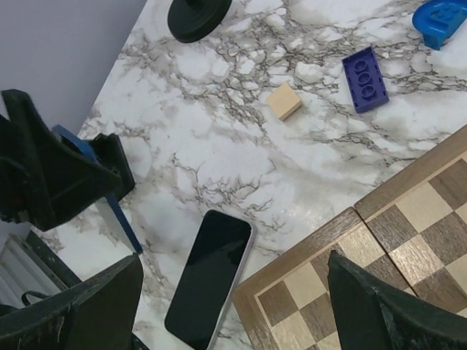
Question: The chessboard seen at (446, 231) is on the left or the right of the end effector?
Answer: Right

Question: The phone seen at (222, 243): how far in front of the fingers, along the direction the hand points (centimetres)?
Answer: 15 centimetres

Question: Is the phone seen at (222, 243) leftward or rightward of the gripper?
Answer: Left

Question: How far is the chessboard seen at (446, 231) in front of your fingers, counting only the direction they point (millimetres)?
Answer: 83 millimetres

